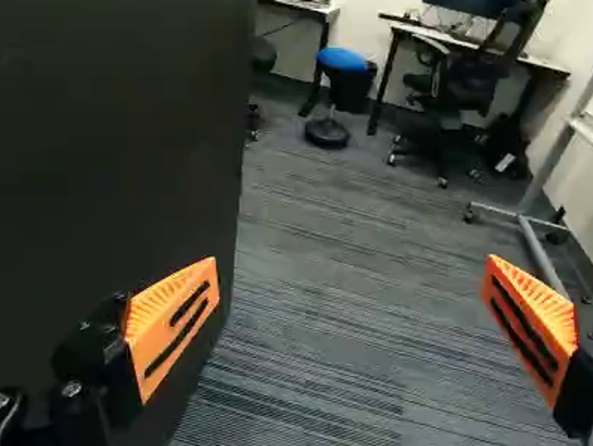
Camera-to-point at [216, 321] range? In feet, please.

3.6

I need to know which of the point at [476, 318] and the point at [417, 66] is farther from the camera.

point at [417, 66]

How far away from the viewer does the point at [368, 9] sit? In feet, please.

8.6

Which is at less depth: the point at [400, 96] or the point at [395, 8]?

point at [395, 8]

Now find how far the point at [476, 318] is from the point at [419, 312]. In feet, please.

0.8

